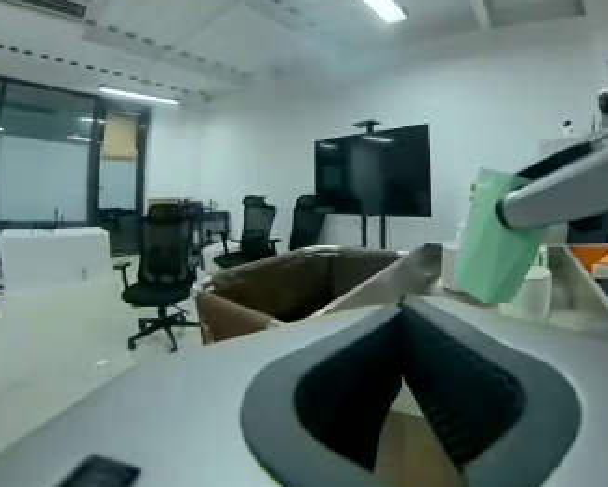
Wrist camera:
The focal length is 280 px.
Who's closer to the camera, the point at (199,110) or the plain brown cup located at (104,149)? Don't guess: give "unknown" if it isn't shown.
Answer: unknown
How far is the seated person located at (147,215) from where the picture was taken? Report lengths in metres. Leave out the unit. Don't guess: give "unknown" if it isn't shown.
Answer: unknown
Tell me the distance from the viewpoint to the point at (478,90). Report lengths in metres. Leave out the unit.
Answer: 1.80
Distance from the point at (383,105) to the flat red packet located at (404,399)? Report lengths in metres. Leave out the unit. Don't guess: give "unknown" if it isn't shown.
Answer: unknown
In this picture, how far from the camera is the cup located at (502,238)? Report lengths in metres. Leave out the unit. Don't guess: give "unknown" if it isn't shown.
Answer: 0.15
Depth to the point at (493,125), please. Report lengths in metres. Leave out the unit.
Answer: 1.79
